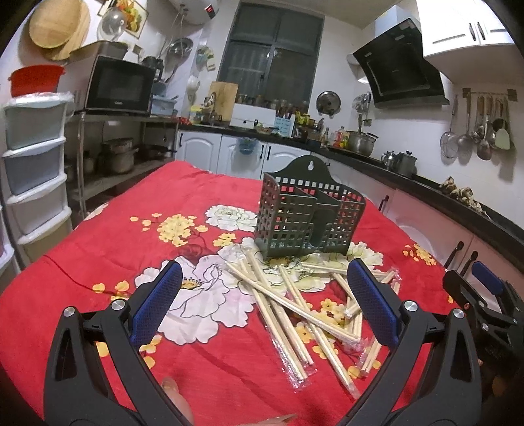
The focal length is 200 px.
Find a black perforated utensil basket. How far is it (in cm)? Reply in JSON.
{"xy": [308, 213], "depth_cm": 30.0}
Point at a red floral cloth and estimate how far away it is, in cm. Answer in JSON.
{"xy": [232, 379], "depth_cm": 12.2}
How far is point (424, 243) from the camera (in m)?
0.456
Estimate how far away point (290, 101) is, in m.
2.181
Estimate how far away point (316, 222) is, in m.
0.314
